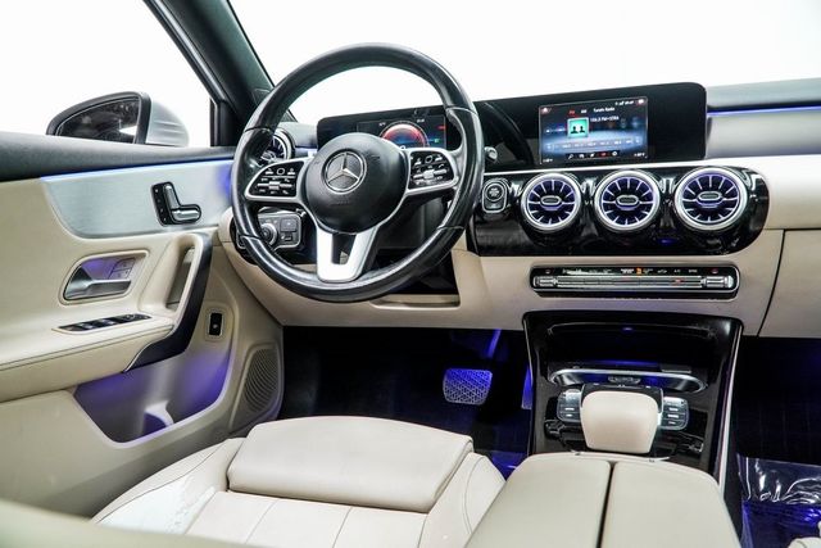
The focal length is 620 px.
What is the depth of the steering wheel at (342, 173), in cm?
86.3
